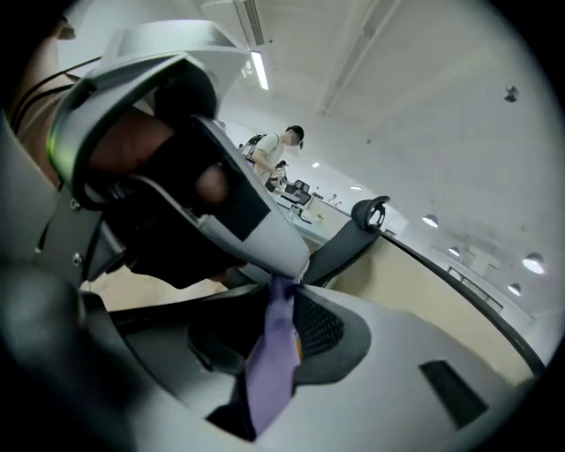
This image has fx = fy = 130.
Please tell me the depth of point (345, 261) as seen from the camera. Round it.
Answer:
About 44 centimeters.
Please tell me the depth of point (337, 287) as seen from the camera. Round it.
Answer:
About 77 centimeters.
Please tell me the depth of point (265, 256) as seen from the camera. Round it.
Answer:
About 7 centimeters.
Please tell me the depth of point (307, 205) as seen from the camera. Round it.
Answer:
About 250 centimeters.
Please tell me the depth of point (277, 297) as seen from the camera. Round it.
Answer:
About 8 centimeters.
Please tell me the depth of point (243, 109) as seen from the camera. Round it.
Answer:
About 321 centimeters.
